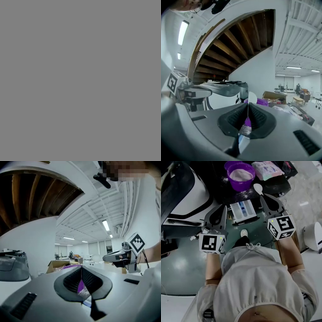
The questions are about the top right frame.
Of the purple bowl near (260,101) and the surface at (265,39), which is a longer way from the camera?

The surface at (265,39)

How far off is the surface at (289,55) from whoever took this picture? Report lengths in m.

1.4m

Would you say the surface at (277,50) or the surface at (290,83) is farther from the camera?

The surface at (290,83)

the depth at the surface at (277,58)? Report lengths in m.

2.1m

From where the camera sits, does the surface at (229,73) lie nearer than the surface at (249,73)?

No

